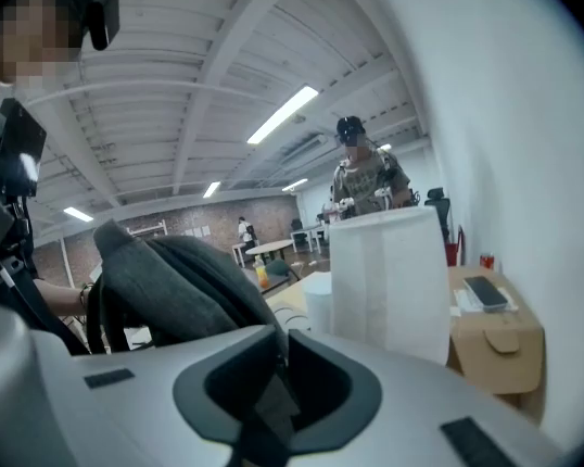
distance camera the spot at pixel 204,162
Options: 3.32 m | 7.19 m
-> 3.32 m
distance camera the spot at pixel 231,125
Options: 2.49 m | 5.31 m
-> 2.49 m
distance camera the spot at pixel 363,99
Options: 5.16 m | 1.13 m | 2.42 m | 11.02 m
-> 2.42 m
distance camera the spot at pixel 187,181
Options: 1.96 m | 1.08 m | 3.56 m
-> 3.56 m
distance camera the spot at pixel 372,251
Options: 0.06 m | 0.12 m | 0.54 m | 0.26 m
-> 0.12 m
distance camera the spot at pixel 207,139
Options: 7.10 m | 4.30 m | 2.61 m
-> 2.61 m
What is the distance between the camera and the spot at pixel 259,264?
Options: 0.70 m | 1.12 m
-> 1.12 m
